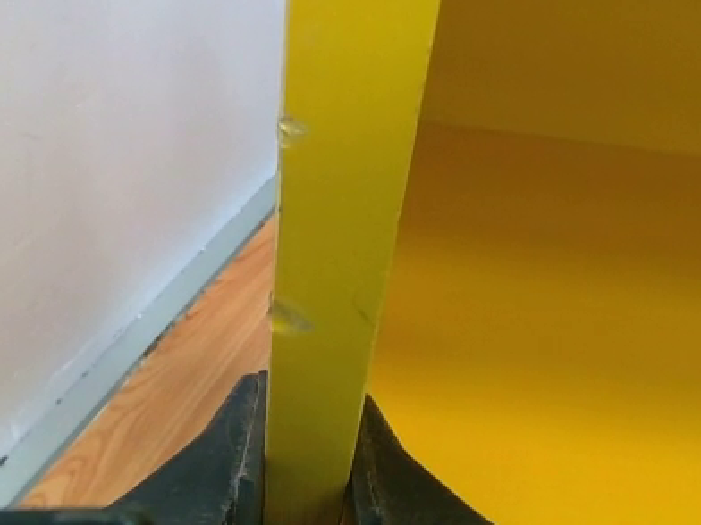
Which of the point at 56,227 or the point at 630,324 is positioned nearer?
the point at 630,324

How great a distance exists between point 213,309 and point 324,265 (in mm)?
410

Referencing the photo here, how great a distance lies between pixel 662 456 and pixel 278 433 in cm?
12.2

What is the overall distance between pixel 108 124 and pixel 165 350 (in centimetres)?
14.4

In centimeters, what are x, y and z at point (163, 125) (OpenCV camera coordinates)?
(-11.9, -8.6, 44.4)

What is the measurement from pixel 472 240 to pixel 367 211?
15.4cm

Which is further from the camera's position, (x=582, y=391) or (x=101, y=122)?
(x=101, y=122)

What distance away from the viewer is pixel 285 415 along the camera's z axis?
0.088 m

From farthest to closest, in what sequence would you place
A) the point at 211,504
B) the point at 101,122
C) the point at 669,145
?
the point at 101,122, the point at 669,145, the point at 211,504

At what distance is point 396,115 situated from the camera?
0.207 feet

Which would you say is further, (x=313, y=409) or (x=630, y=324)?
(x=630, y=324)

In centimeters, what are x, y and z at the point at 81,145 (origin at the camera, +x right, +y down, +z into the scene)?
(-14.5, -6.3, 37.2)

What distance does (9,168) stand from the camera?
0.327m

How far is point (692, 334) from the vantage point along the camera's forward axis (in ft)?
0.656

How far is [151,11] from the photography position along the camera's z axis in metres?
0.397

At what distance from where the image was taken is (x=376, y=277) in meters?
0.074

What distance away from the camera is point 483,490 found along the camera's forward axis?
16.2cm

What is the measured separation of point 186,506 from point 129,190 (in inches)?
14.80

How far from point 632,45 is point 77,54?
259 millimetres

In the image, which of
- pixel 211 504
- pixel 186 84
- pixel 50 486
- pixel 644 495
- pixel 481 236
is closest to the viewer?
pixel 211 504

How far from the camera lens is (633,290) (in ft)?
0.689

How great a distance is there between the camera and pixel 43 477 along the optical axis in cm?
35.9

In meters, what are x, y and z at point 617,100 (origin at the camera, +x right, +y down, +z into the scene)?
(0.087, -0.053, 0.237)
